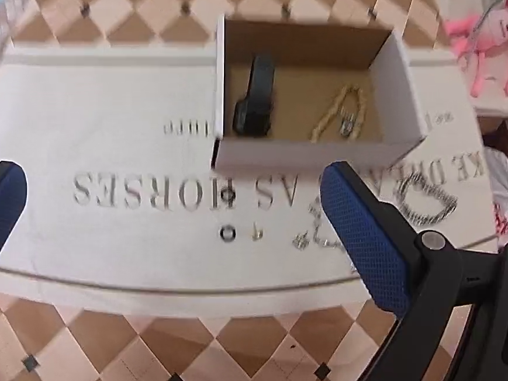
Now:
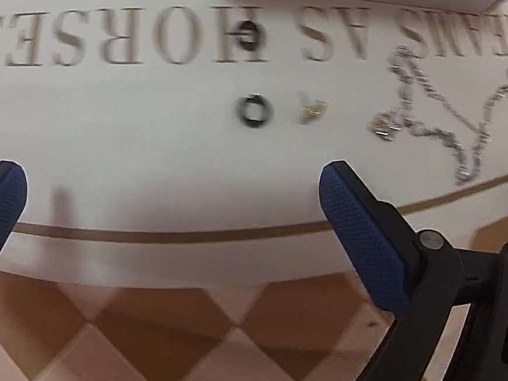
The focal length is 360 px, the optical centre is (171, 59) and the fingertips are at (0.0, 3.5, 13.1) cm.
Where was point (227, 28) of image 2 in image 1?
[216, 191]
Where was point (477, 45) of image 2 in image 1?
[378, 189]
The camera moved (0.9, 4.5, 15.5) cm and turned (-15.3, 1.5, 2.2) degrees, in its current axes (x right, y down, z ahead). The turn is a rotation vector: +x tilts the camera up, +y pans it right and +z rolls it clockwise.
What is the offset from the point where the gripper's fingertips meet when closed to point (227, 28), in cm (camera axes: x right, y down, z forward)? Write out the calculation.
Same point in image 1: (216, 191)
Lens distortion: too large to triangulate
Depth ≈ 16.3 cm
Right of the camera = (x − centre x) × depth ÷ focal length = (227 − 171) × 16.3 ÷ 360 = 2.5 cm
Down from the camera = (y − centre y) × depth ÷ focal length = (28 − 59) × 16.3 ÷ 360 = -1.4 cm
Offset = (right, down, depth) − fingertips = (2.5, -1.4, 16.3) − (0.0, 3.5, 13.1) = (2.5, -4.9, 3.2) cm
Is that point where the fingertips would close? no
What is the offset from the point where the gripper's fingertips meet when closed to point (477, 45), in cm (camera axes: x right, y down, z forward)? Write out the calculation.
Same point in image 1: (378, 189)
Lens distortion: too large to triangulate
Depth ≈ 15.6 cm
Right of the camera ≈ 18.3 cm
Down from the camera ≈ -0.8 cm
Offset = (right, down, depth) − fingertips = (18.3, -0.8, 15.6) − (0.0, 3.5, 13.1) = (18.3, -4.3, 2.5) cm
Is that point where the fingertips would close? no
